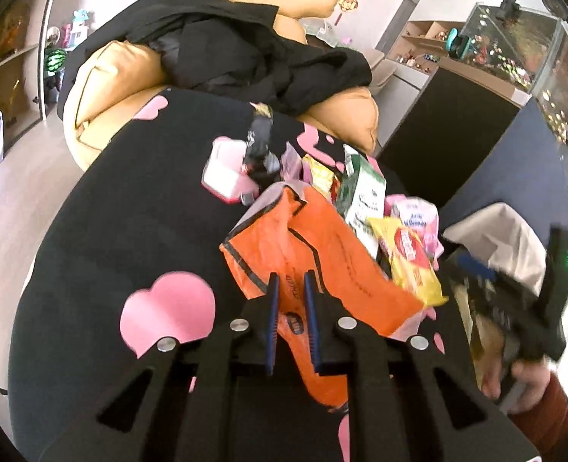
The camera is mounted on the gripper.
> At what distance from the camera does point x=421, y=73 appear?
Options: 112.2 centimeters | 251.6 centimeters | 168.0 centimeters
168.0 centimeters
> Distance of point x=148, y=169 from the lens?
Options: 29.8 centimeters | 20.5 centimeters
20.5 centimeters
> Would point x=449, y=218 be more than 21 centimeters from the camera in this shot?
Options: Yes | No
Yes
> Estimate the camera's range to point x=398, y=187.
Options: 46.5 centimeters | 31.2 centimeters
46.5 centimeters
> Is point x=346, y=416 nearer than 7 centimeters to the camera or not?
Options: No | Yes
No
